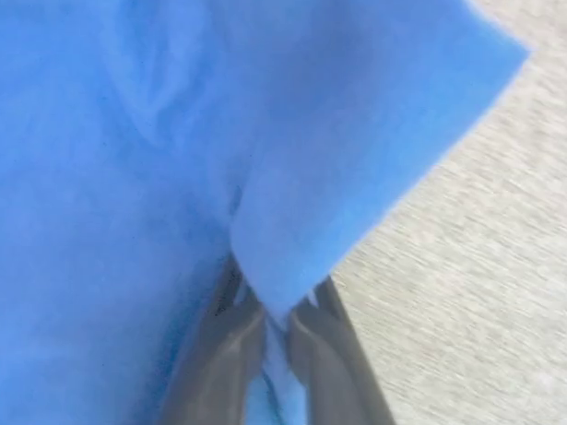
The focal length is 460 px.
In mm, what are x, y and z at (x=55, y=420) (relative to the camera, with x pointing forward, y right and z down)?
(121, -62, 57)

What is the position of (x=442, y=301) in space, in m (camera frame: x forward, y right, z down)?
(0.143, 0.049, 0.027)

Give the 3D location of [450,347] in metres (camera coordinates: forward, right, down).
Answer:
(0.145, 0.052, 0.042)

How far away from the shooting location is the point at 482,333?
0.145 meters

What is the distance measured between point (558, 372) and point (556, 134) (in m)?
0.076

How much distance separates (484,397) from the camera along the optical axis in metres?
0.150

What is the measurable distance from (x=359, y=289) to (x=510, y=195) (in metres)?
0.053

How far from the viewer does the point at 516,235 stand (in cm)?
14.1

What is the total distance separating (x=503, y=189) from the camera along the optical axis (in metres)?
0.138

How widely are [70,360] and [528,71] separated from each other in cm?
15.2

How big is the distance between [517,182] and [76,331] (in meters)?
0.132

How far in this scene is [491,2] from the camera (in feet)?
0.428

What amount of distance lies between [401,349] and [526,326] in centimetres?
4.0

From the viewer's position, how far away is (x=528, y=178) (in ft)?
0.455

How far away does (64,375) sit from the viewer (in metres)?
0.119

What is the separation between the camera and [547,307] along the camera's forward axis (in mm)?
146

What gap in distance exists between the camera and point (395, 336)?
14.4 cm

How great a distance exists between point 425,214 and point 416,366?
4.9 cm
